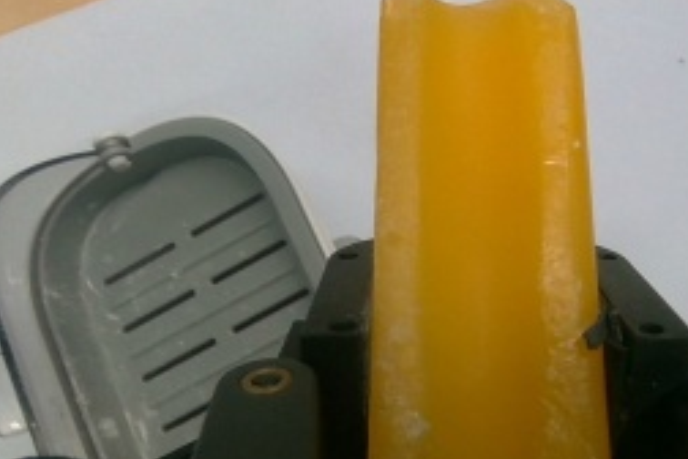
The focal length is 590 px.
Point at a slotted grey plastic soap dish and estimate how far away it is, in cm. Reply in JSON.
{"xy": [154, 247], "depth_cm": 17.8}
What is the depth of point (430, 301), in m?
0.08
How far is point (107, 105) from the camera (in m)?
0.22
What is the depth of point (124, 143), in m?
0.17
